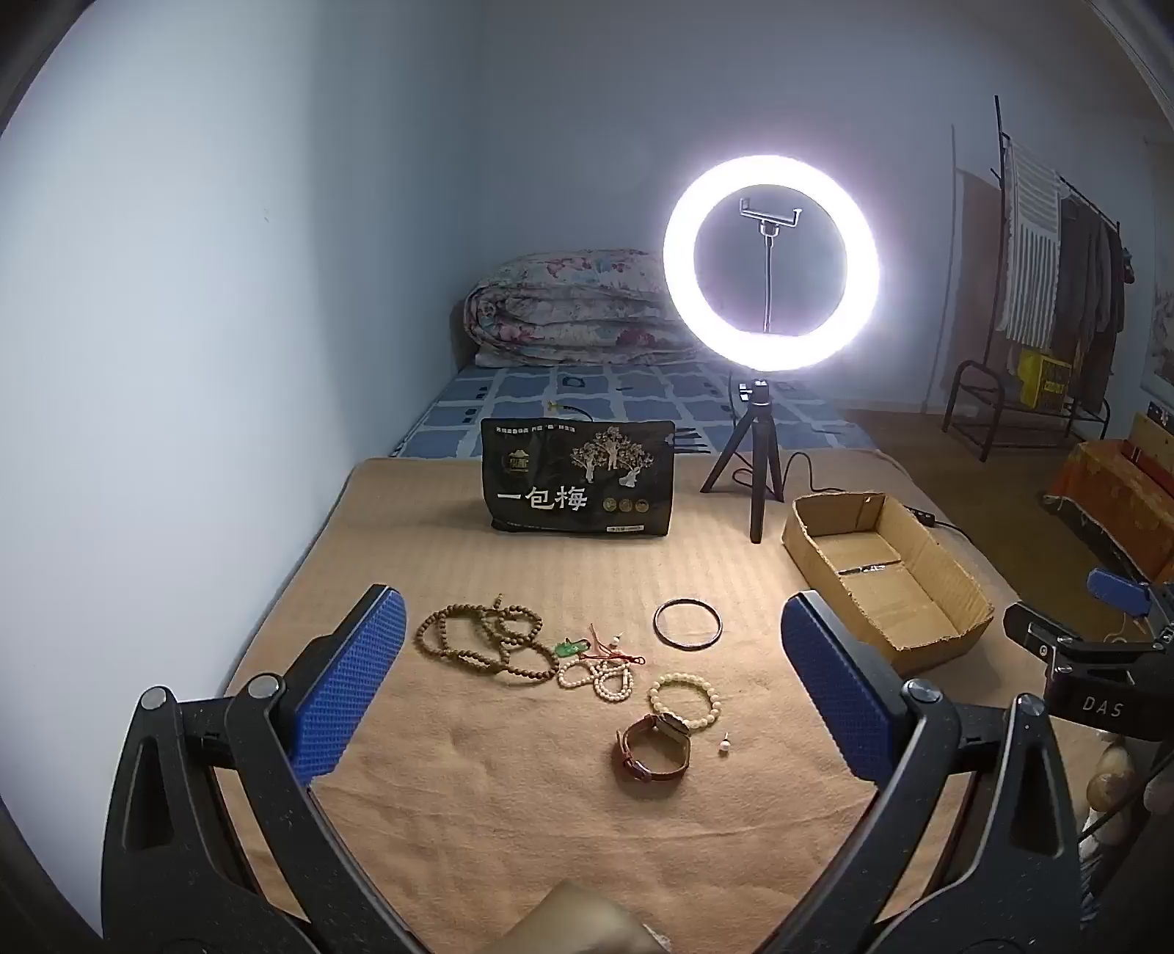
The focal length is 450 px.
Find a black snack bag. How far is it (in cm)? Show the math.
Position in the image: (578, 478)
Opposite edges: (482, 474), (672, 480)
Span in the image = sqrt((672 - 482)^2 + (480 - 474)^2) = 190 px
Actual span ≈ 23.7 cm
Depth = focal length * actual span / span in the image = 450 * 23.7 / 190 = 56.1 cm
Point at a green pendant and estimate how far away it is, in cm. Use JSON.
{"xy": [569, 648], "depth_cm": 41.4}
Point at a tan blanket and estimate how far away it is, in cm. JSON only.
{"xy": [478, 808], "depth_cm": 26.4}
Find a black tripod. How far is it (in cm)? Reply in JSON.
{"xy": [756, 470], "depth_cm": 56.5}
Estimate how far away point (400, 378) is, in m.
0.89
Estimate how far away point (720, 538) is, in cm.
57.1
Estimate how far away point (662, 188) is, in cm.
146.2
